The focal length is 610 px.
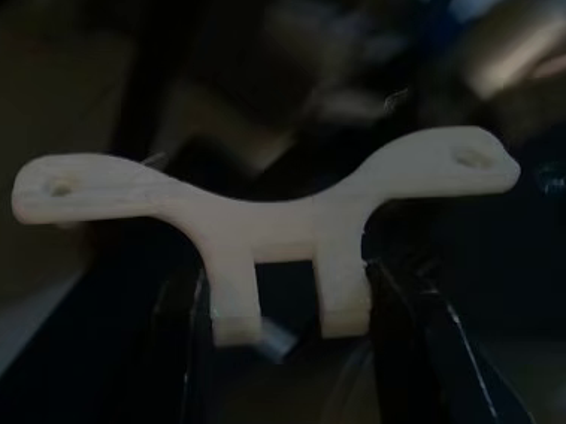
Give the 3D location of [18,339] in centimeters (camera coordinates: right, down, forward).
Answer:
(-37.5, 18.2, 84.0)

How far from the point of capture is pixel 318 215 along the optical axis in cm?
11.8

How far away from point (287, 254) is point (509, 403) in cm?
5.0

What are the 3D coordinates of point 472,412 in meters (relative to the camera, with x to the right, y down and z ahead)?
(0.022, 0.023, 0.074)

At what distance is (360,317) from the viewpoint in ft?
0.352

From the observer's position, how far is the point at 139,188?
0.116 meters

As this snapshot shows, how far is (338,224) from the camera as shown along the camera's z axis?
0.117 metres

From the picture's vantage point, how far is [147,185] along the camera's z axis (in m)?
0.117

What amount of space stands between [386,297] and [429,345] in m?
0.018

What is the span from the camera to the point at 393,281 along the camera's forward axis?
0.099 metres

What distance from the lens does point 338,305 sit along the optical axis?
108 millimetres

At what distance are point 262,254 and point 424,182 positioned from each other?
3.6cm

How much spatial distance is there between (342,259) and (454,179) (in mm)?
31

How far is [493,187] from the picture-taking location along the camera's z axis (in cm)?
12.6

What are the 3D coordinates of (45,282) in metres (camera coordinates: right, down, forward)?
(-0.357, 0.107, 0.892)

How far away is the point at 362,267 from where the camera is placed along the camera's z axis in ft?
0.365
